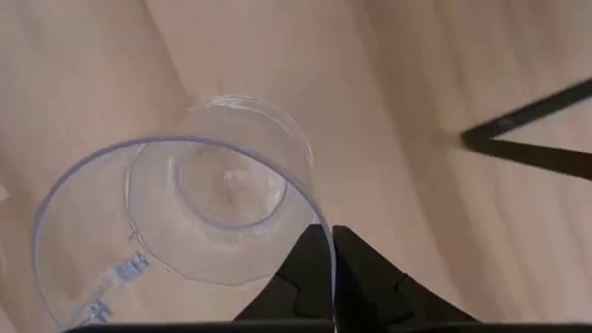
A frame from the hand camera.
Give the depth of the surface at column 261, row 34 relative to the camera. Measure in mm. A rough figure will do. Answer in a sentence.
I'd say 238 millimeters.
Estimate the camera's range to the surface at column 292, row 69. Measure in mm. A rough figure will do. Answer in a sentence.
That's 241 millimeters.
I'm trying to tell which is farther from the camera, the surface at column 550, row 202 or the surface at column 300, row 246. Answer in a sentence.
The surface at column 550, row 202 is deeper.
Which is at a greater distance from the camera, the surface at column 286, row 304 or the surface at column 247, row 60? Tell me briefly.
The surface at column 247, row 60, by depth.
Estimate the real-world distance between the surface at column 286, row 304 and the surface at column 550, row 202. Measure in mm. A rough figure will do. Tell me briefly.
roughly 252 millimeters
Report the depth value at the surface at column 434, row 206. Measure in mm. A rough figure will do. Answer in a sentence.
It's about 254 millimeters away.
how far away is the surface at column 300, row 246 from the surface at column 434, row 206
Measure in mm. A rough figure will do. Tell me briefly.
Best guess: 187 millimeters.
